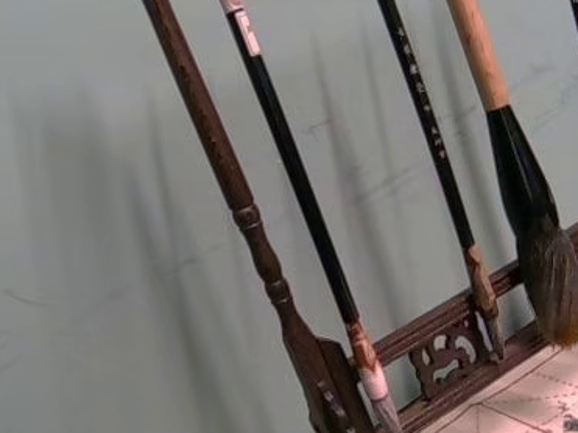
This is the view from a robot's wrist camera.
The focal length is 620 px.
* **the surface at [105, 183]–the surface at [327, 257] distance (inches):** 8
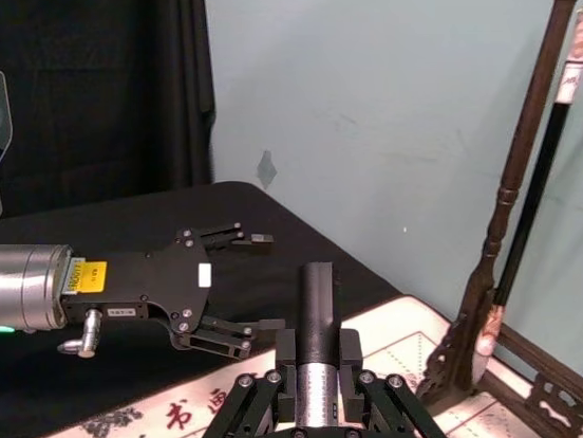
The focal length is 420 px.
* **the surface at [484, 278]–the surface at [428, 96] distance (inches):** 9
